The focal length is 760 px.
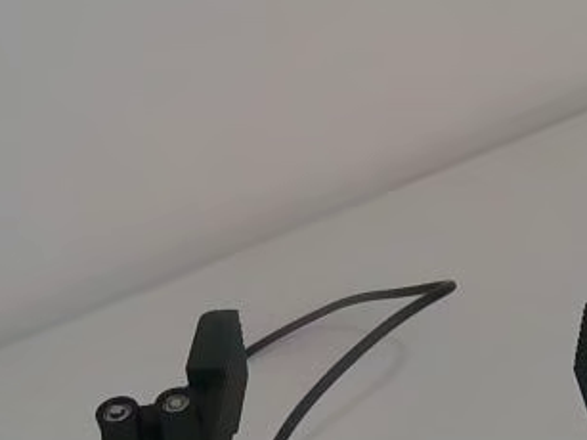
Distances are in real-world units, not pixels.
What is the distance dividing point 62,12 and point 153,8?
0.06 m

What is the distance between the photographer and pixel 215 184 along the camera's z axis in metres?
0.56

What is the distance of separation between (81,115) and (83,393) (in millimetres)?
184

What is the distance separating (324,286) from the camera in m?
0.54

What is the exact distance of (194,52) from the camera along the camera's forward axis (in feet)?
1.74

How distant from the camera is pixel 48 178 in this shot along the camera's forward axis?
1.709ft

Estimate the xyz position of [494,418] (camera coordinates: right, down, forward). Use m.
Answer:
(0.113, 0.111, 0.407)

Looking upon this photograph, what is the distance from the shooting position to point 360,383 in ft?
1.51

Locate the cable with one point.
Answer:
(333, 370)

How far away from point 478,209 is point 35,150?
12.46 inches

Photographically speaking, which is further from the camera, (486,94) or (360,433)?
(486,94)

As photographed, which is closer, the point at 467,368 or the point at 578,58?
the point at 467,368

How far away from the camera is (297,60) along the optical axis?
557mm

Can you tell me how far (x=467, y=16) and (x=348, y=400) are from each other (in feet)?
1.06

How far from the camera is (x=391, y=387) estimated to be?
0.45 meters

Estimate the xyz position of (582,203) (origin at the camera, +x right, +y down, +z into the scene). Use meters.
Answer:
(0.218, -0.013, 0.549)

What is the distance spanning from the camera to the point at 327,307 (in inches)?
20.21
